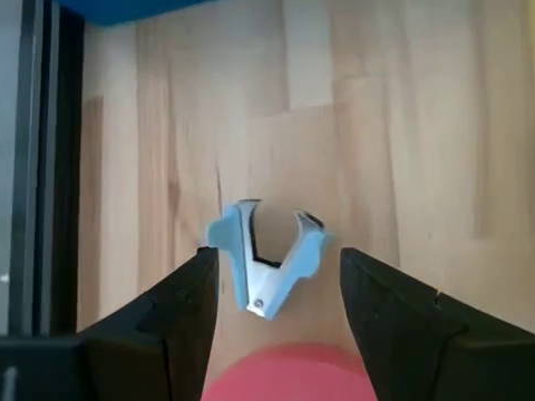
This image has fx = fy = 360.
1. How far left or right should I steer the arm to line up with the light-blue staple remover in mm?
left 3 millimeters
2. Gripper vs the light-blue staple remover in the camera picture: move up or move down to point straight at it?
down
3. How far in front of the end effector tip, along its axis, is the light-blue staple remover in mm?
~46 millimeters
